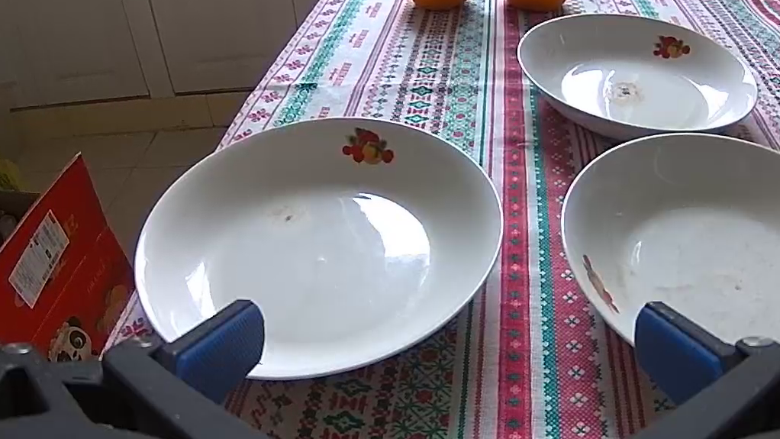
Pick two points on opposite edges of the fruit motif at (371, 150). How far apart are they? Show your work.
True size ≈ 3.1 cm
Endpoints: (347, 139), (392, 160)
Apparent size = √((392 − 347)² + (160 − 139)²) = 50 px
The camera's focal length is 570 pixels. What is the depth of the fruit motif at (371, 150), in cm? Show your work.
Distance from the camera = focal length × true size ÷ apparent size = 570 × 3.1 ÷ 50 = 35.3 cm
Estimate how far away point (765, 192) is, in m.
0.299
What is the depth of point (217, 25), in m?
1.261
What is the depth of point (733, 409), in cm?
7.0
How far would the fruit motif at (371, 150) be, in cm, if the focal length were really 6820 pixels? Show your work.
Distance from the camera = focal length × true size ÷ apparent size = 6820 × 3.1 ÷ 50 = 422.8 cm
